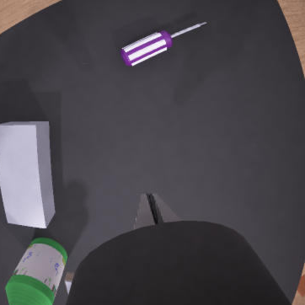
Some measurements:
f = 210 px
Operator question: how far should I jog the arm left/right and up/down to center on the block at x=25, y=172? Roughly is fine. left by 13cm / up by 0cm
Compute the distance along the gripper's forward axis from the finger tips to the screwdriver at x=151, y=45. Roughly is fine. 7cm
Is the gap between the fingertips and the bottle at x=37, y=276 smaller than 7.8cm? no
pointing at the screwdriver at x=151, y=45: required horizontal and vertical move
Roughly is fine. right by 1cm / up by 13cm
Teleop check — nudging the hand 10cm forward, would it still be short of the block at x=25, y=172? no
